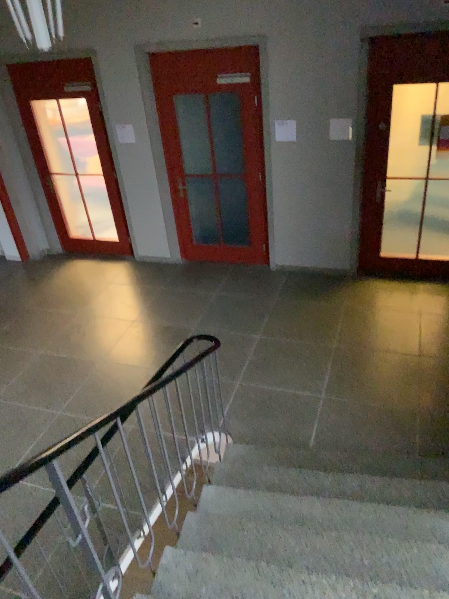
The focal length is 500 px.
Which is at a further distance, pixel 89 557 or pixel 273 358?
pixel 273 358

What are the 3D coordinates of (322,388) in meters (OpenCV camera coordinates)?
(0.83, 0.80, 4.15)

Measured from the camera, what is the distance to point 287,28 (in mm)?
4551

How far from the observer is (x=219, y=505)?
8.96 ft

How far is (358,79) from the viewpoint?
14.9 feet

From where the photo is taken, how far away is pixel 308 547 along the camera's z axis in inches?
93.2

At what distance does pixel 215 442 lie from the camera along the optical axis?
9.71 feet

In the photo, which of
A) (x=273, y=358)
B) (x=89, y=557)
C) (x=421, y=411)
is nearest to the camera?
(x=89, y=557)

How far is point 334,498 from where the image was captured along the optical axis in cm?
277

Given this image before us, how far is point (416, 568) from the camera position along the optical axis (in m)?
2.21

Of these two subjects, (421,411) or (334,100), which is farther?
(334,100)

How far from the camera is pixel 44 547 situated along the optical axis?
3068 mm

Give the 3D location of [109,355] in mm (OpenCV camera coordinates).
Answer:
(-1098, 605, 4805)

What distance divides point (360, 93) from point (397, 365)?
2512 mm

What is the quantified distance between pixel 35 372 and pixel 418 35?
178 inches

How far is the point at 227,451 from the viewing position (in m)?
3.39

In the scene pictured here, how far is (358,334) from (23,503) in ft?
10.3

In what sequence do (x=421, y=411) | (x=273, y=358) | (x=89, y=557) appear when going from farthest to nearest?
(x=273, y=358)
(x=421, y=411)
(x=89, y=557)

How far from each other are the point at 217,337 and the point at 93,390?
1268 millimetres

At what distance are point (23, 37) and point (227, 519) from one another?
3.04 metres

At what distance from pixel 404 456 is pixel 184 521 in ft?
5.35

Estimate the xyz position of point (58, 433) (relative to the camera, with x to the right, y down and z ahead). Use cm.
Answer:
(-132, 112, 397)
